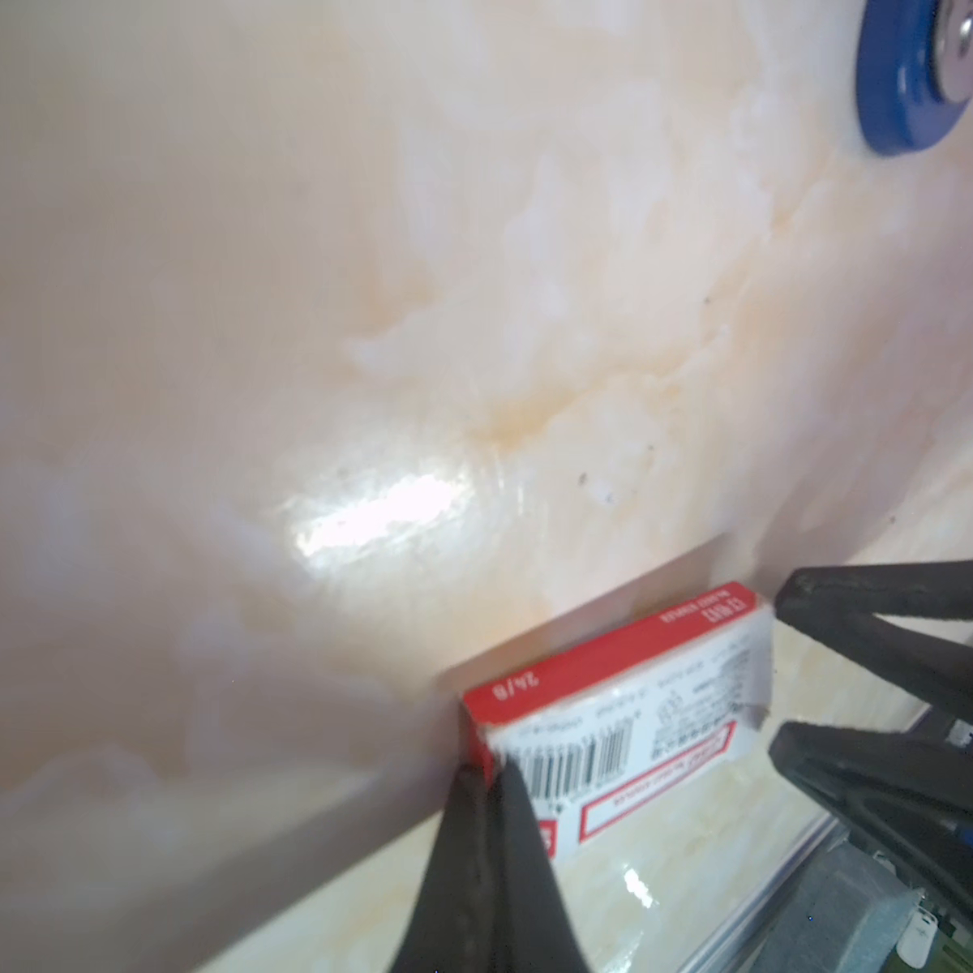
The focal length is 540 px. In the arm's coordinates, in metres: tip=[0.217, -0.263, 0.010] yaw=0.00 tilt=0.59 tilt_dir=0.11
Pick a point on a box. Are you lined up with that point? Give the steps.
Box: pixel (610, 721)
Where the gripper would land: (461, 775)
Error right in the image ≈ 0.024 m
Error up in the image ≈ 0.010 m
Image right, in the arm's axes = (cos(yaw), sin(yaw)) = (cos(0.00), sin(0.00)) = (1.000, 0.000)
Image up, in the arm's axes = (-sin(yaw), cos(yaw)) = (0.000, 1.000)
Move = error right × image right + error up × image up = 0.024 × (1.000, 0.000) + 0.010 × (0.000, 1.000) = (0.024, 0.010) m
New position = tip + move = (0.217, -0.263) + (0.024, 0.010) = (0.241, -0.253) m
Distance to move = √(0.024² + 0.010²) = 0.026 m
Lined up (within 0.02 m)? 0.026 ≥ 0.02, so no
